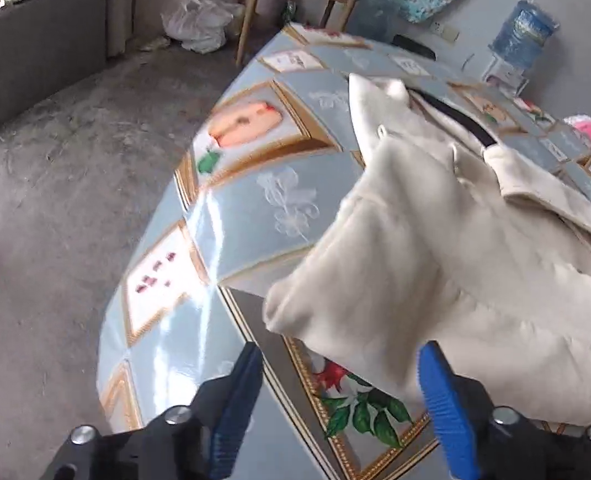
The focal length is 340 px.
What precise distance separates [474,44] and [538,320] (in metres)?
1.99

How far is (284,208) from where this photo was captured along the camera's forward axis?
0.22 meters

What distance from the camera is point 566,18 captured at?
1.15 meters

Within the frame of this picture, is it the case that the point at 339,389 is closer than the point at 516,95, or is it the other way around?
the point at 339,389

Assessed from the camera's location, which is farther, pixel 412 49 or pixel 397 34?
pixel 397 34

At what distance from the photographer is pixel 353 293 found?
0.16 metres

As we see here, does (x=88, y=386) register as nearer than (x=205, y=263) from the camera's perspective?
No

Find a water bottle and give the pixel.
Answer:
(525, 35)

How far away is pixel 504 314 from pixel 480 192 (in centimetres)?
12.3

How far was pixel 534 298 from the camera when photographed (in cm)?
19.9

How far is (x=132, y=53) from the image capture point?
3.863 feet

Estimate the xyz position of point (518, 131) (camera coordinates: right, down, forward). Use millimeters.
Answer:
(361, -190, 454)

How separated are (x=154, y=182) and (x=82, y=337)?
42.7cm

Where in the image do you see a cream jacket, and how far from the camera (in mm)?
(480,283), 196 mm

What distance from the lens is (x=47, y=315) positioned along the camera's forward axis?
56.5 cm

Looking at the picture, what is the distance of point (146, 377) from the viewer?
164 mm

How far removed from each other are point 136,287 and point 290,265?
0.11 meters

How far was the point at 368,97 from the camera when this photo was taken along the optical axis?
30.4 cm

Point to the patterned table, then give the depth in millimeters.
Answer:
(238, 239), 207 millimeters

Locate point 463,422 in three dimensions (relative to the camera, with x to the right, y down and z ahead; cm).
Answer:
(3.9, 4.4, 6.5)
